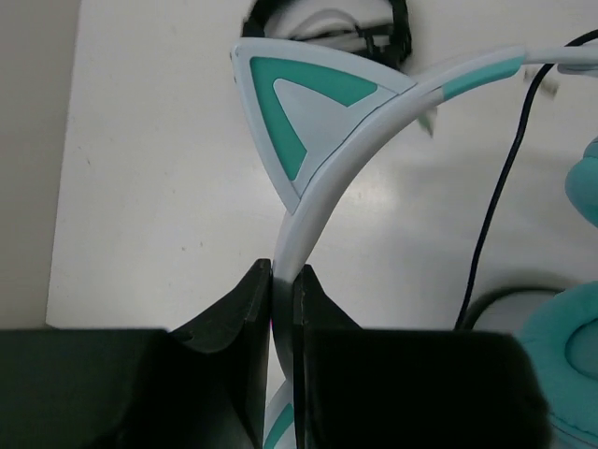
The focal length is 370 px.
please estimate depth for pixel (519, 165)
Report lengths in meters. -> 0.317m.
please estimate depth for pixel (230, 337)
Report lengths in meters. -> 0.073m.
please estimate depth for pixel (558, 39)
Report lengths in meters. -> 0.303m.
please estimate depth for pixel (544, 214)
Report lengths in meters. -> 0.312m.
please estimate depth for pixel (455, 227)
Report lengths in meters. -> 0.336m.
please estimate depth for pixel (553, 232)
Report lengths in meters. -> 0.310m.
